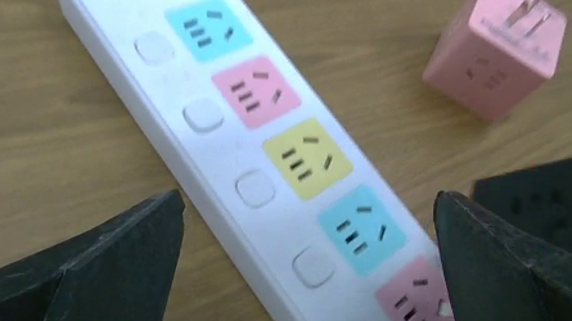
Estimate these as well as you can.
<question>Do your fingertips sit left of the pink cube at (x=498, y=49)?</question>
<answer>yep</answer>
<question>Down or up in the picture: which way must the pink cube at (x=498, y=49) go to end up at the power strip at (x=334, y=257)?</question>
<answer>down</answer>
<question>The pink cube at (x=498, y=49): which way does the power strip have to move to get there, right or left?</question>
<answer>right</answer>
